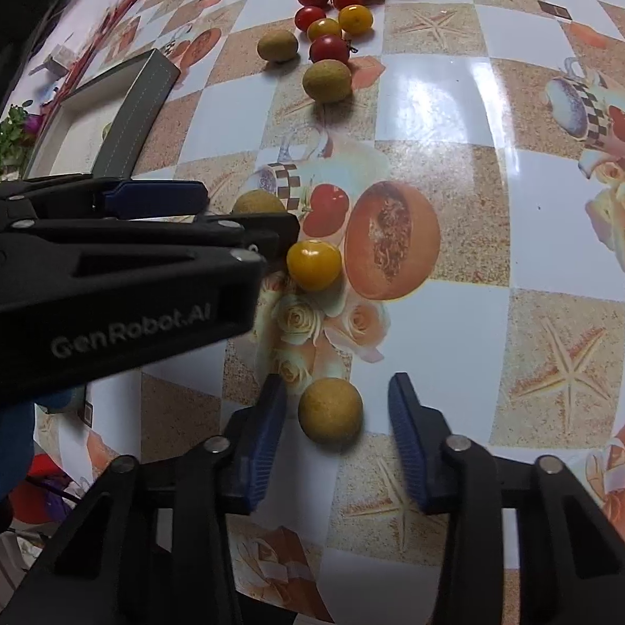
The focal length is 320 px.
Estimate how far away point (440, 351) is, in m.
0.124
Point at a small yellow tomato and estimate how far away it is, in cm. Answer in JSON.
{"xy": [313, 260], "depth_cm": 12.4}
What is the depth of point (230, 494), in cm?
6.1
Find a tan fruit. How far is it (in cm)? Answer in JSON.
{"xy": [330, 411], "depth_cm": 11.2}
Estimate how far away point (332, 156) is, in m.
0.145
